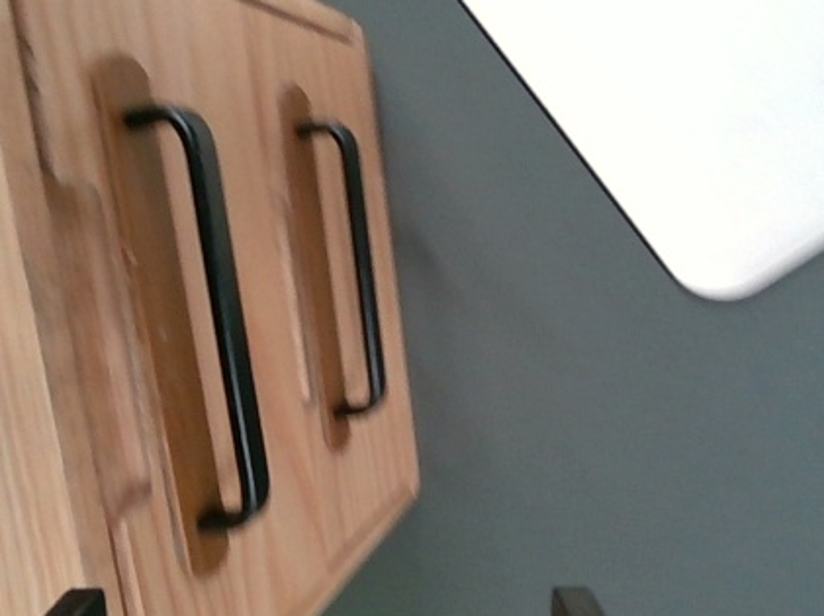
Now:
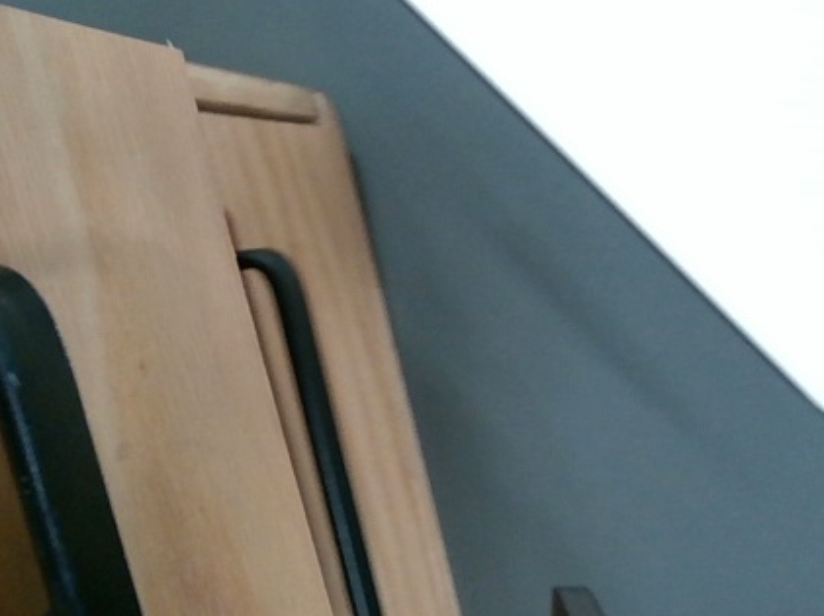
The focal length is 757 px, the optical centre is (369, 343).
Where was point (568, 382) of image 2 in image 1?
[512, 252]
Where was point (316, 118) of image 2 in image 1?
[352, 40]
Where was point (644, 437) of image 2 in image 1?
[559, 294]
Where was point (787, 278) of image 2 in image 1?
[664, 191]
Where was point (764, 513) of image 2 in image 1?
[630, 349]
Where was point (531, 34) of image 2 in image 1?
[519, 2]
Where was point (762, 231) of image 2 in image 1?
[652, 158]
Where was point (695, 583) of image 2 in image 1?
[580, 397]
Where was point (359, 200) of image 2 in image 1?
[375, 106]
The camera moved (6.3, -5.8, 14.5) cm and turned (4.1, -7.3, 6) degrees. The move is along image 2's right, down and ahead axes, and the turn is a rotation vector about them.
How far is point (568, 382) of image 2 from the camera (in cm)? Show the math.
In image 1: (512, 252)
Lens distortion: small
Corrected for the turn = (512, 252) rotated by (-4.1, 7.3, -6) degrees = (606, 285)
Disparity in y = 285 - 382 = -97 px
Pixels from centre = 285 - 343 = -58 px
Depth = (focal length * move down - pixels from centre * move ahead) / disparity = (757 * (-5.8) - (-58) * 14.5) / (-97) = (-4390.6 - (-841)) / (-97) = -3549.6 / (-97) = 36.6 cm
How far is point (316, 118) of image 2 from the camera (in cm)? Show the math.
In image 1: (352, 40)
Lens distortion: small
Corrected for the turn = (352, 40) rotated by (-4.1, 7.3, -6) degrees = (420, 99)
Disparity in x = 420 - 316 = 104 px
Pixels from centre = 420 - 369 = 51 px
Depth = (focal length * move right - pixels from centre * move ahead) / disparity = (757 * 6.3 - 51 * 14.5) / 104 = (4769.1 - 739.5) / 104 = 4029.6 / 104 = 38.7 cm
